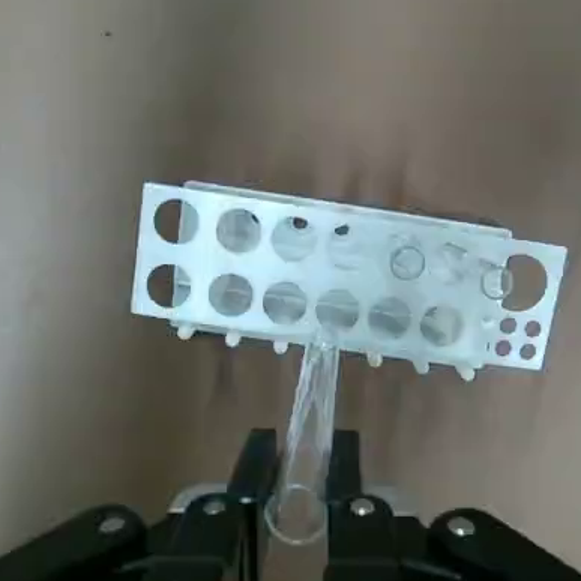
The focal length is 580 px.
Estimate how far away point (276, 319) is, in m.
0.306
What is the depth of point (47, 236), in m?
0.389
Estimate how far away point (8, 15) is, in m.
0.365
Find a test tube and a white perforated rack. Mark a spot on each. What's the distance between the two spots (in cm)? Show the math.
Test tube: at (296, 512), depth ~ 12.7 cm
White perforated rack: at (260, 264), depth ~ 29.8 cm
Offset in the image plane ~ 6.4 cm
Depth offset = 29.8 - 12.7 = 17.1 cm
Distance = sqrt(offset in the image plane**2 + depth offset**2) = sqrt(6.4**2 + 17.1**2) = 18.3 cm
